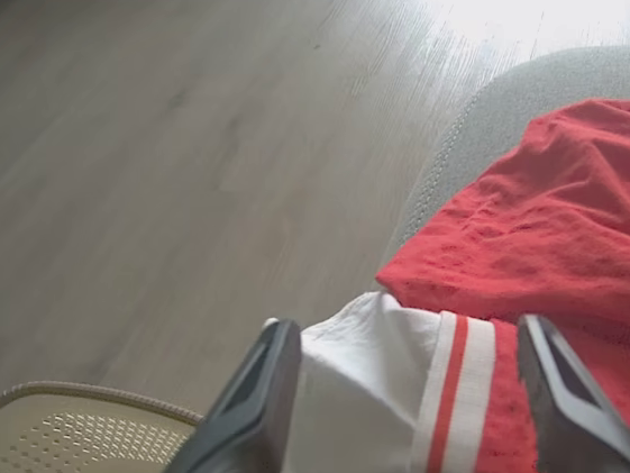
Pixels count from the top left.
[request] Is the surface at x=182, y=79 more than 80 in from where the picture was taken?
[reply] no
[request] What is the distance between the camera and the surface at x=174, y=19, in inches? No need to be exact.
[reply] 56
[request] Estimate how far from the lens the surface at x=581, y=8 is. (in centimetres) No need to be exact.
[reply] 102
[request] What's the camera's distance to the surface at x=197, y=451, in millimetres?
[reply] 78
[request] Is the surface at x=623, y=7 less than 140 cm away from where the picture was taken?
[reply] yes
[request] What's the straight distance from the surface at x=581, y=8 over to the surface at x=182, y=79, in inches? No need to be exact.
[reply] 32
